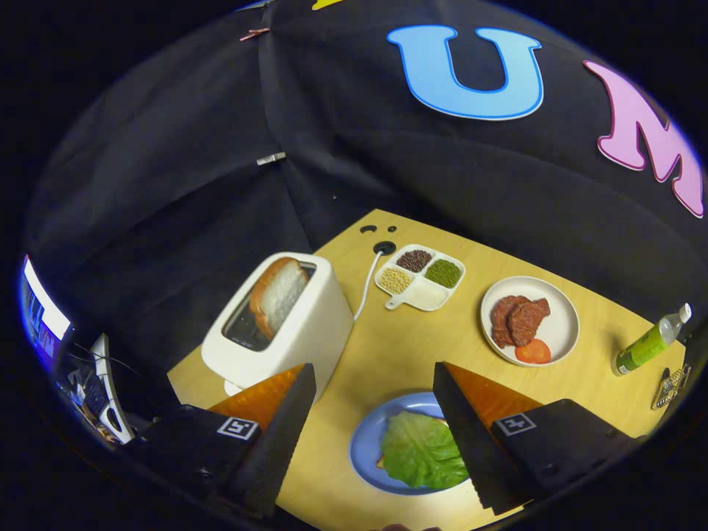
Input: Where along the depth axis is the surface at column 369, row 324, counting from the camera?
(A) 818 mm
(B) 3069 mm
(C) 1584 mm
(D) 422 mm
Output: (D) 422 mm
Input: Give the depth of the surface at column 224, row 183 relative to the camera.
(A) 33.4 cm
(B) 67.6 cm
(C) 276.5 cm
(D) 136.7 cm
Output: (B) 67.6 cm
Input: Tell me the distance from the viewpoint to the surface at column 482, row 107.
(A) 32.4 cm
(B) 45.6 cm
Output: (A) 32.4 cm
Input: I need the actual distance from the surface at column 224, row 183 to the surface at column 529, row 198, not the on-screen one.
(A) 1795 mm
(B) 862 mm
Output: (B) 862 mm
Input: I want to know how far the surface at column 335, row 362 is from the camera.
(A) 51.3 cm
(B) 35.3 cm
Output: (B) 35.3 cm
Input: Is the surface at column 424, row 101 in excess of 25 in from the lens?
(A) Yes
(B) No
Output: (B) No
